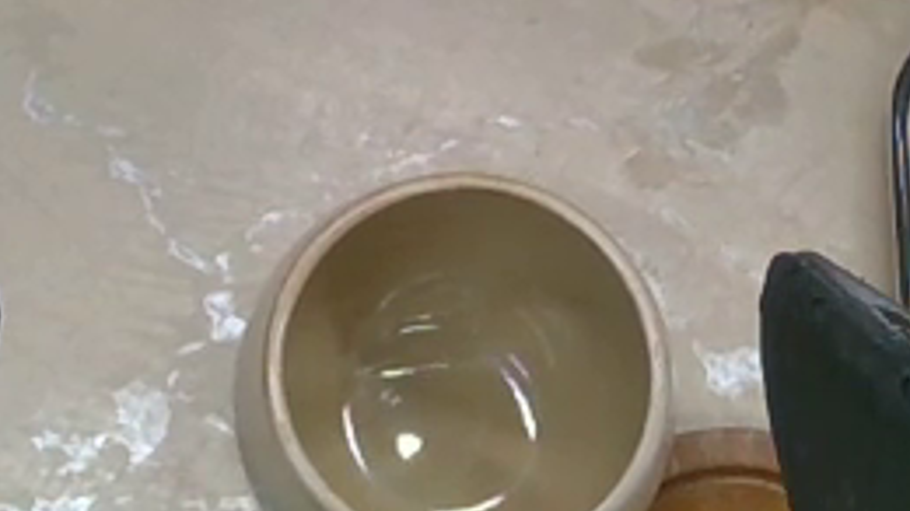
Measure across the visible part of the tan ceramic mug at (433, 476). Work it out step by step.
Physical size ≈ 8.6 cm
Opposite edges: (250, 476), (659, 476)
Apparent size = 659 - 250 = 409 px
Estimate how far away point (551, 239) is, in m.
0.312
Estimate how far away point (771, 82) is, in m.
0.417
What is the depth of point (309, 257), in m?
0.295
